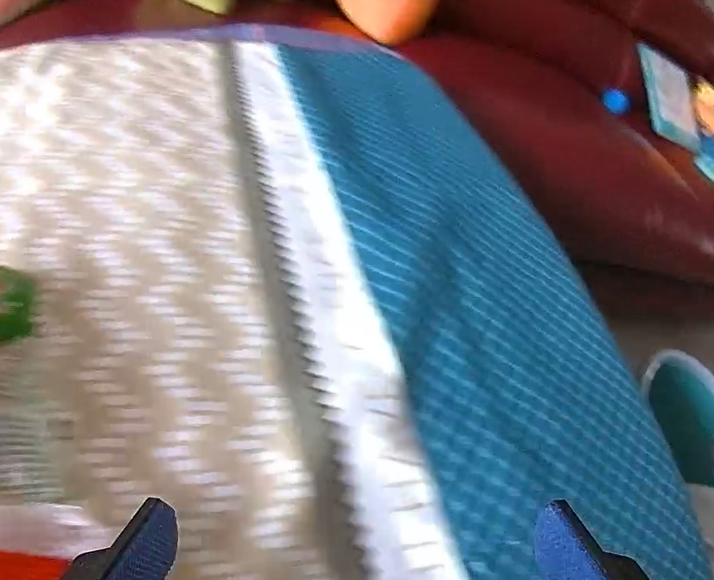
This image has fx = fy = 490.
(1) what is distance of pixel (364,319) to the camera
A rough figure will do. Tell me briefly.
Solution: The camera is 11in from pixel (364,319).
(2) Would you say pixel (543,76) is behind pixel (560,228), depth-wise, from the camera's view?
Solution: yes
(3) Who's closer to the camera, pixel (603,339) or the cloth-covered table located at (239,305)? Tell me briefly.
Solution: The cloth-covered table located at (239,305) is closer to the camera.
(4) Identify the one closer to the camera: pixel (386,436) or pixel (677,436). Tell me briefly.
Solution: Pixel (386,436) is closest.
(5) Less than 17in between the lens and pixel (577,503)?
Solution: yes
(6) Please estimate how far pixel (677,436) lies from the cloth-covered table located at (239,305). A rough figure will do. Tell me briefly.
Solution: It comes to 23in.
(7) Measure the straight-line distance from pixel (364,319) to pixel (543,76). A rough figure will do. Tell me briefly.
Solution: Around 37in, point to point.
